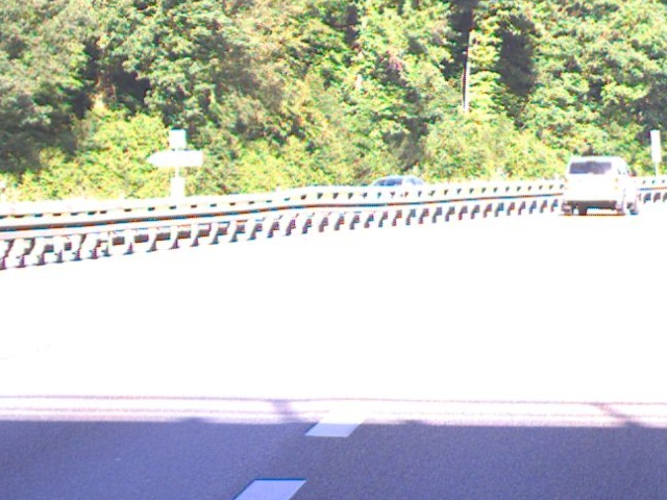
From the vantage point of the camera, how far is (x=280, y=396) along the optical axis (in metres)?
23.4

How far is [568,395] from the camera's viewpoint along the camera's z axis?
78.1 ft

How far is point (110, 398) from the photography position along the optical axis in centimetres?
2313

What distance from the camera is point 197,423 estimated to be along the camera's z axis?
21089 mm
